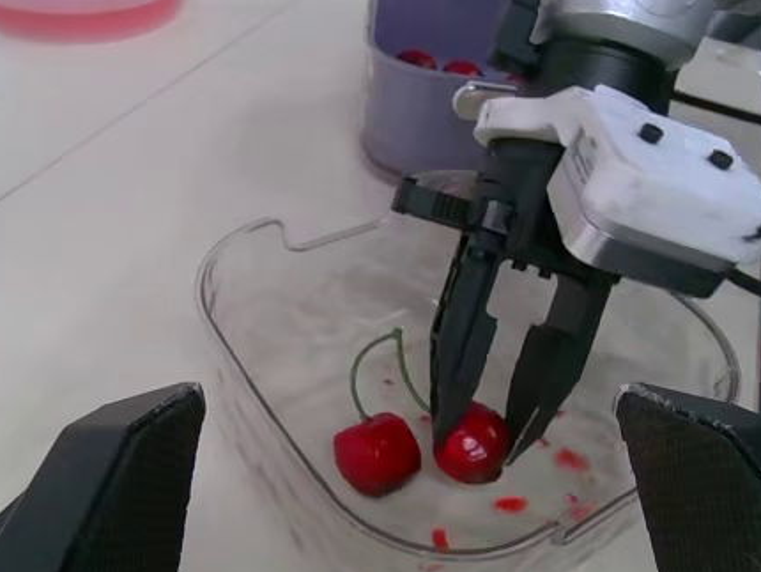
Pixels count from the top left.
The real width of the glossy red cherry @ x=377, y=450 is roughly 3 centimetres.
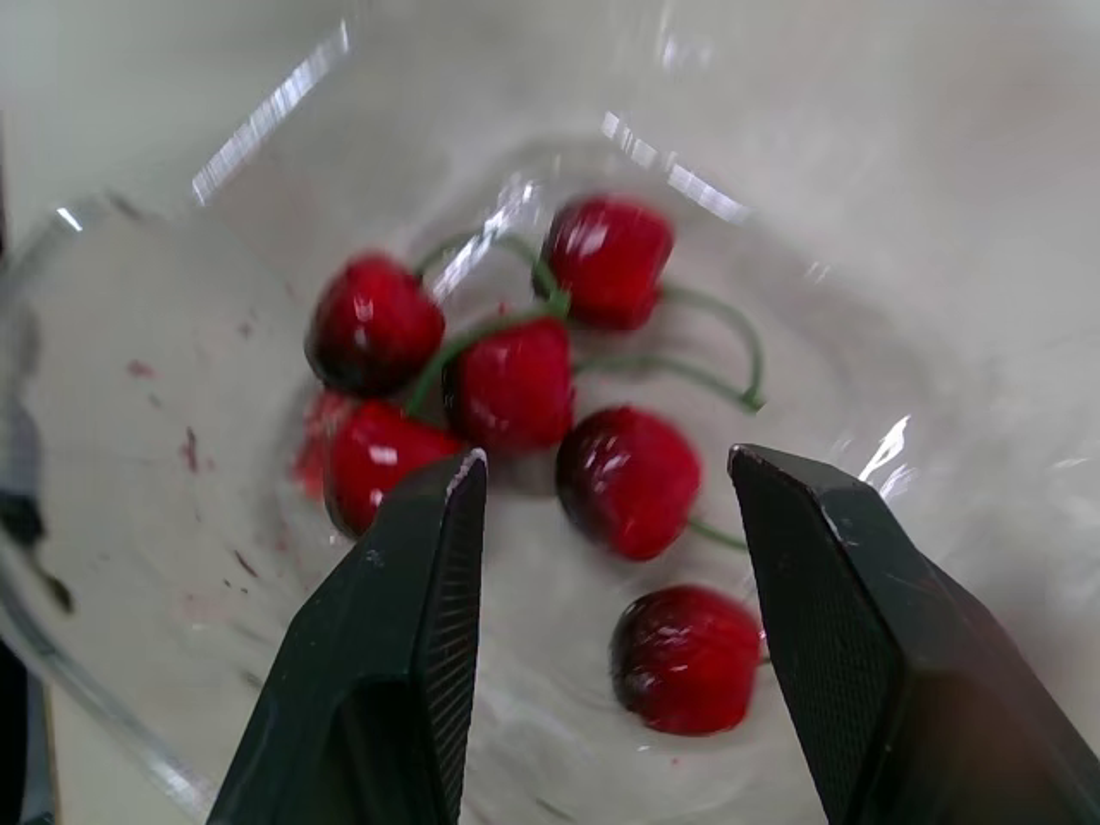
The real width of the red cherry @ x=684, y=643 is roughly 3 centimetres.
